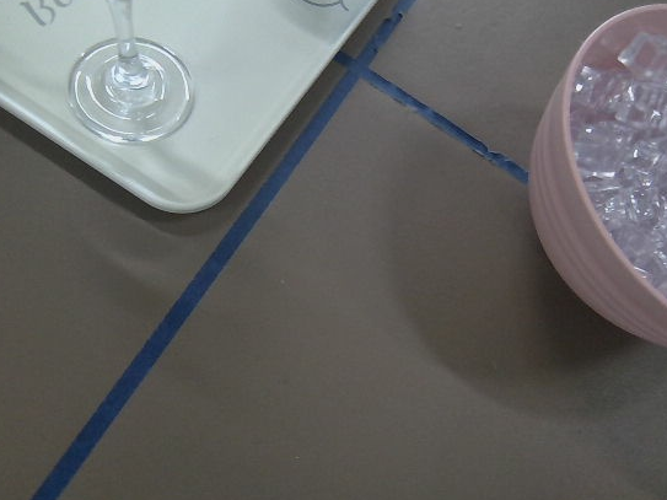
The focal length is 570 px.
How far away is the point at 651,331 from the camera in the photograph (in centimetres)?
28.5

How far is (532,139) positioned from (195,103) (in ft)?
0.729

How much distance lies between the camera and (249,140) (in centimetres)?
34.1

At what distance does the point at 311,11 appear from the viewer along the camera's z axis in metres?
0.383

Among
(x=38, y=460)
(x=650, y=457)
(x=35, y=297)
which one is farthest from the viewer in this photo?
(x=650, y=457)

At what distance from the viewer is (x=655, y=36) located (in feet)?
1.095

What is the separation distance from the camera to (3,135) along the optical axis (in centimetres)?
31.1

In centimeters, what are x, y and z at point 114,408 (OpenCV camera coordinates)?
(-10.8, 7.8, 27.7)

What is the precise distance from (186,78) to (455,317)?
214mm

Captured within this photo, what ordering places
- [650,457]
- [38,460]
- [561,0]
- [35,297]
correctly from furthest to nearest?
[561,0] → [650,457] → [35,297] → [38,460]

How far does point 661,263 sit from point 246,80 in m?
0.259

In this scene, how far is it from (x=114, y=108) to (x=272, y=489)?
0.738ft

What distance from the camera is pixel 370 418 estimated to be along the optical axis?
304 millimetres

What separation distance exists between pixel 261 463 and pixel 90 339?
10.7 centimetres

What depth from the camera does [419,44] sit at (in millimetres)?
397

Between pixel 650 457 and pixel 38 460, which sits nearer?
pixel 38 460

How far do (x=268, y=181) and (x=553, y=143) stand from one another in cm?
15.6

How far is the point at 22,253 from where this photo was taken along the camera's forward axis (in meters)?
0.292

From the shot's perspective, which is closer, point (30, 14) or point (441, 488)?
point (441, 488)

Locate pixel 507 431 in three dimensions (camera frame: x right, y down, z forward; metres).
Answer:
(0.097, 0.101, 0.318)

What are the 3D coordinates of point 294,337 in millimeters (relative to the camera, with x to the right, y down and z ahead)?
(-21, 47, 309)

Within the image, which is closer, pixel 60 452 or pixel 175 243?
pixel 60 452

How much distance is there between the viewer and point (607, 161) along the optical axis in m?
0.323
